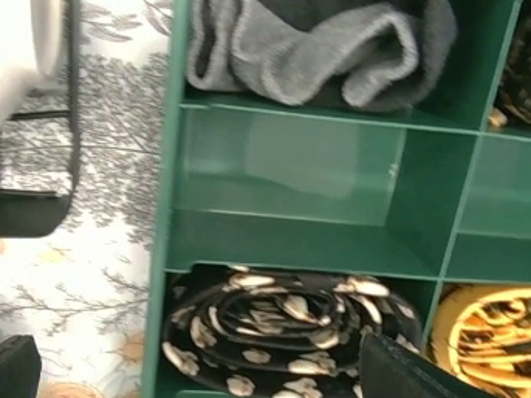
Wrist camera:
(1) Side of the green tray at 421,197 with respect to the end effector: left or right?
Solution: right
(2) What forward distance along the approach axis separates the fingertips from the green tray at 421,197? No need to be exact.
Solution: 0.12 m
